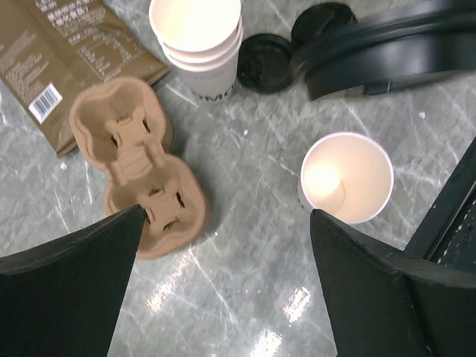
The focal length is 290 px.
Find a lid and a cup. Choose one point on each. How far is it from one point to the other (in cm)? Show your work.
Lid: pixel (265, 52), depth ≈ 41.3 cm
Cup: pixel (346, 181), depth ≈ 36.9 cm
Offset across the image ≈ 20.9 cm
Depth offset = 41.3 - 36.9 = 4.4 cm
Total distance = √(offset across the image² + depth offset²) = √(20.9² + 4.4²) = 21.4 cm
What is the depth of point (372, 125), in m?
0.398
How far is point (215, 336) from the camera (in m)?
0.355
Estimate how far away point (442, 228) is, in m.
0.371
